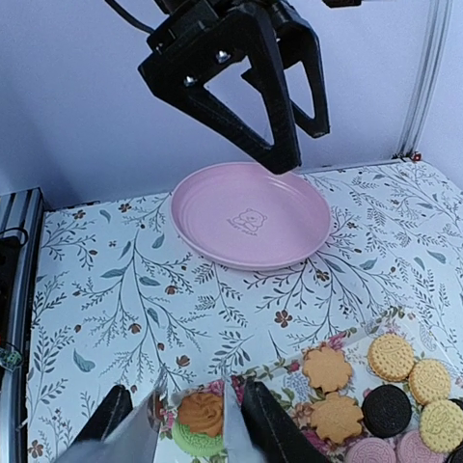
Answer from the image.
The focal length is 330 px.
Question: If I widen the canvas only on the side where the tan flower-shaped cookie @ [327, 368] lies relative to the gripper, do I extend the right or left edge?
Answer: Right.

Question: Would pushing the tan flower-shaped cookie toward the gripper mean moving it rightward in the camera's view?
Answer: No.

